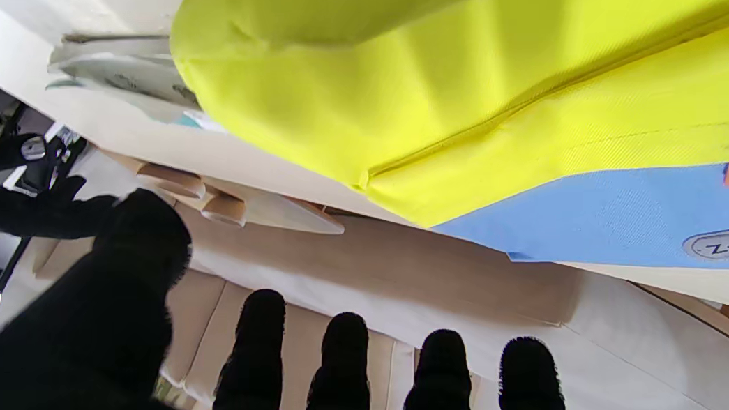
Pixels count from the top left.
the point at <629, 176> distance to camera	21.1cm
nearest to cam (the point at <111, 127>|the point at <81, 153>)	the point at <111, 127>
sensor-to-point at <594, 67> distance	16.1cm
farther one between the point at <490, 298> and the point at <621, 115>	the point at <490, 298>
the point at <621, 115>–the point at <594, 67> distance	2.4cm
